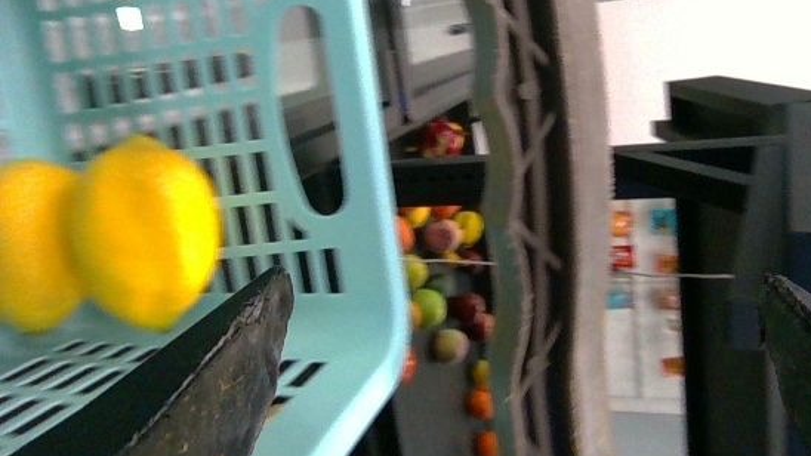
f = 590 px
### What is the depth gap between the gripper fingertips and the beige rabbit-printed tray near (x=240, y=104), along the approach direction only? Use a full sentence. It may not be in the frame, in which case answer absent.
absent

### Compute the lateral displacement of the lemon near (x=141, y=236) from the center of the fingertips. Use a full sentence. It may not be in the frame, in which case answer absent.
The lateral move that lines the hand up with the lemon near (x=141, y=236) is 16.6 cm to the left.

